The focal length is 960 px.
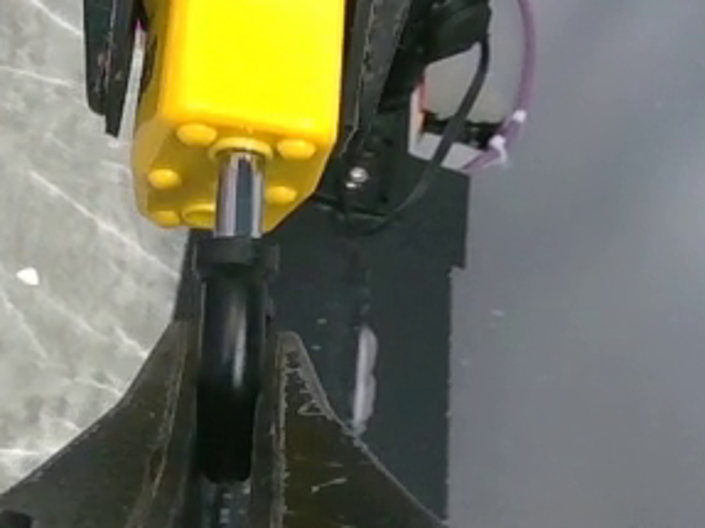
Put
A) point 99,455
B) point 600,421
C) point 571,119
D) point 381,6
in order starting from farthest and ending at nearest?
point 571,119
point 600,421
point 381,6
point 99,455

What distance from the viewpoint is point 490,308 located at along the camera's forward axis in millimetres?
559

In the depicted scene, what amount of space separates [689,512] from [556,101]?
273mm

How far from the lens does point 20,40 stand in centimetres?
50.8

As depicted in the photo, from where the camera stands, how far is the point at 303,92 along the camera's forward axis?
11.7 centimetres

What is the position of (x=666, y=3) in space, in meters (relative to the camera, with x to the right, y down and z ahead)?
(0.244, -0.203, 0.760)

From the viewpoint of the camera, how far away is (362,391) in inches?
19.69

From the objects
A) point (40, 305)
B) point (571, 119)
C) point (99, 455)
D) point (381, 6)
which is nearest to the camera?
point (99, 455)

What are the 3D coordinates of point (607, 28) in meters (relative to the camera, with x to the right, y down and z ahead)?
(0.187, -0.174, 0.716)

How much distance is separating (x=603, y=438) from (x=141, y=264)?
10.83 inches

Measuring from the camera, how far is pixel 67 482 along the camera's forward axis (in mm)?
85

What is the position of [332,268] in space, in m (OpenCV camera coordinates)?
(-0.011, 0.002, 0.525)

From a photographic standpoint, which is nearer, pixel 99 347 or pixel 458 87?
pixel 99 347

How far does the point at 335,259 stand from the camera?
1.736 ft

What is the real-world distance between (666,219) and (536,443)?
0.206 meters

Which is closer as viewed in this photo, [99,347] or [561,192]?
[99,347]

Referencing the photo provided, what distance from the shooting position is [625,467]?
0.550 metres

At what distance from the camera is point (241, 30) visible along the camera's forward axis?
11.7cm

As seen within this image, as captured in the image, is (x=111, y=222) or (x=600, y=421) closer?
(x=111, y=222)

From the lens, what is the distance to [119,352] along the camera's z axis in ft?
1.504

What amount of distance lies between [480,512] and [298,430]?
1.373ft

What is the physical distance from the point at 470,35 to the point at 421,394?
0.624 feet

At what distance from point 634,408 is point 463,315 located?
0.387 ft
